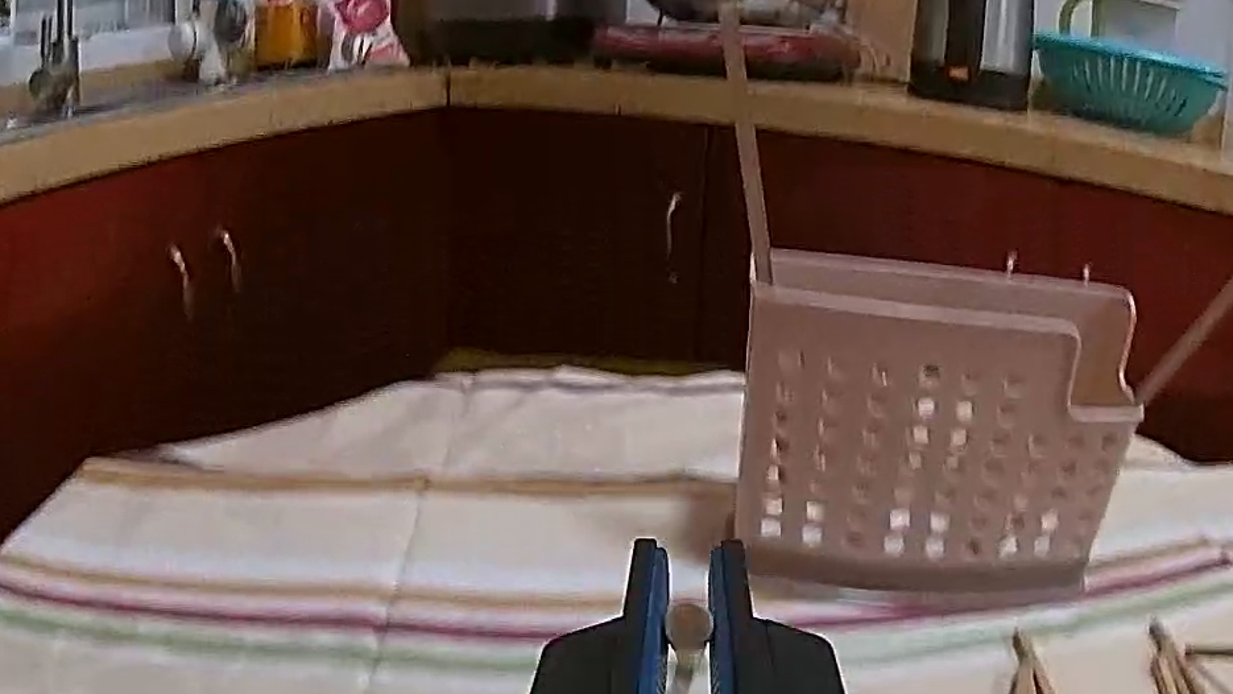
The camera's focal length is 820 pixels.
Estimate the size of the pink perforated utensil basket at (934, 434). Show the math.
Real size ≈ 15.3 cm
Edges: (922, 589), (955, 268)
Size in the image = √((955 − 922)² + (589 − 268)²) = 323 px
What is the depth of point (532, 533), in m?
0.405
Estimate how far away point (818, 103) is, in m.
0.770
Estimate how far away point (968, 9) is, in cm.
81.0
